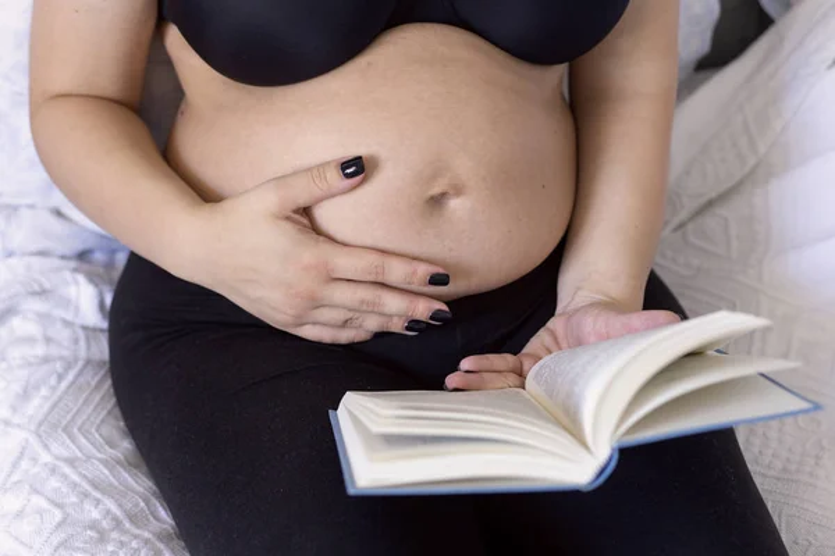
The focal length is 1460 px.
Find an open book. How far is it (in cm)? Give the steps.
Pixel: (560, 416)
Endpoints: (343, 462), (793, 366)
Size in the image = √((793 - 343)² + (462 - 366)²) = 460 px
Actual size ≈ 27.0 cm
Depth = focal length × actual size / size in the image = 1460 × 27.0 / 460 = 85.7 cm
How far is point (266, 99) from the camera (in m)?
1.06
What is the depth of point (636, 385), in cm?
84.6
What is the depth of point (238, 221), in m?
1.01
